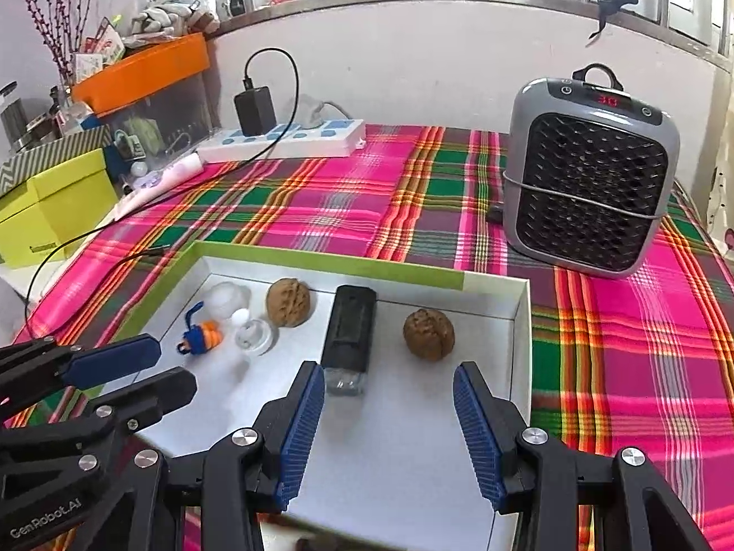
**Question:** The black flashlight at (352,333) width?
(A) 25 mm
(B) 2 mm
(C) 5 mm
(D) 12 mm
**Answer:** (A)

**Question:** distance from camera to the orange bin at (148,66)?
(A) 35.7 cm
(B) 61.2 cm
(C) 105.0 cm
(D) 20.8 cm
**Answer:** (A)

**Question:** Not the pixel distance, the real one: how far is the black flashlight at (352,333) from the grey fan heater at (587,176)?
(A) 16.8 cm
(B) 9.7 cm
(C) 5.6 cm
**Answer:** (A)

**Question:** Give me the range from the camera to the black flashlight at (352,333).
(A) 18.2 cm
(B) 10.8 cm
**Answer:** (A)

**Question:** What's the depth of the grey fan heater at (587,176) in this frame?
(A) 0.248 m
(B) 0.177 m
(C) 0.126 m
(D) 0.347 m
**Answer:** (B)

